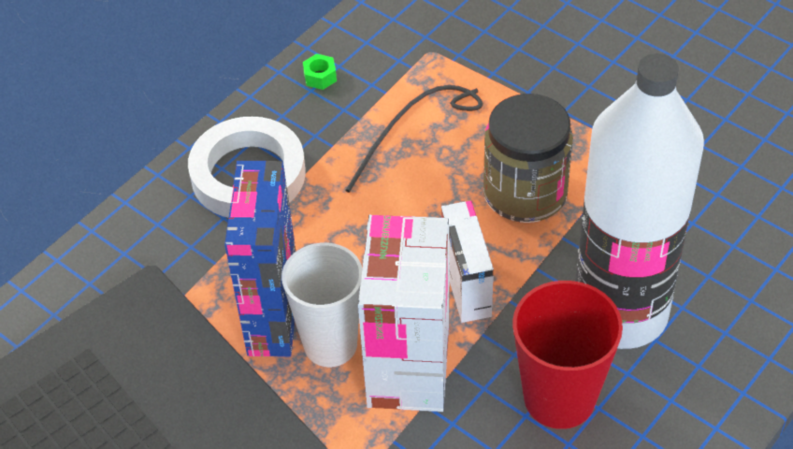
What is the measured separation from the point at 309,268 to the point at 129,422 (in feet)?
0.668

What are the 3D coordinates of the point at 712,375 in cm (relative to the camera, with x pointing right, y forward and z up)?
(27.9, 126.6, -13.3)

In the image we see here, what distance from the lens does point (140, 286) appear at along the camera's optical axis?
133.2 cm

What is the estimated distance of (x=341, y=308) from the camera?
1203mm

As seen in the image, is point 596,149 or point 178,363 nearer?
point 596,149

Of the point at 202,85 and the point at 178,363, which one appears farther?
the point at 202,85

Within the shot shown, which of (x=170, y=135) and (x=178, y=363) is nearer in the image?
(x=178, y=363)

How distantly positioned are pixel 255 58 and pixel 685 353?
5.054 ft

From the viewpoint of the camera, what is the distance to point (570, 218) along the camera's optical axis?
4.529ft

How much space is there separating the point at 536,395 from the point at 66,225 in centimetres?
141.1

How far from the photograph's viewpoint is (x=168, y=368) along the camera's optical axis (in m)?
1.274

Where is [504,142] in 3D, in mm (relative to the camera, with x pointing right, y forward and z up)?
(98, 1306, 75)

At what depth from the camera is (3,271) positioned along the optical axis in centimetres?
237.3

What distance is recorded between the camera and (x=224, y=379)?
1265 millimetres

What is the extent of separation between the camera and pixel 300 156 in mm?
1409

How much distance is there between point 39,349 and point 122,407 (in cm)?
10.4

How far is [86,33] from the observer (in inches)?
107.27
